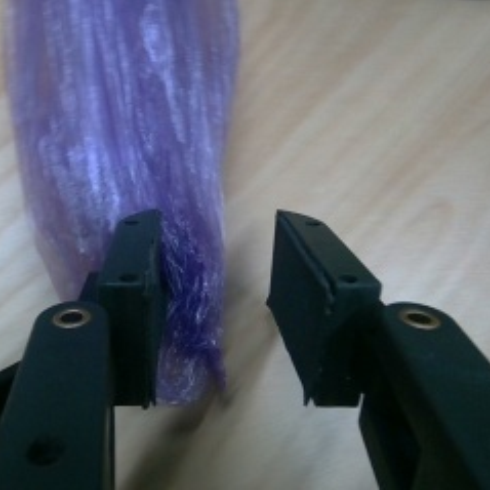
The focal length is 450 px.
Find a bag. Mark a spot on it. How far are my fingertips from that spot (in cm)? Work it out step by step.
Where the fingertips would meet: pixel (223, 269), depth ≈ 11.2 cm
Bag: pixel (128, 130), depth ≈ 11.1 cm
Ahead = object depth - fingertip depth = 11.1 - 11.2 = -0.1 cm
Right of the fingertips ≈ -2.4 cm
Down from the fingertips ≈ -3.5 cm
Distance = √(ahead² + right² + down²) = √((-0.1)² + (-2.4)² + (-3.5)²) = 4.2 cm
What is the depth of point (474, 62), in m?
0.16
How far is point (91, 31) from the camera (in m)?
0.12
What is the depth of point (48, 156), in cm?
10.8
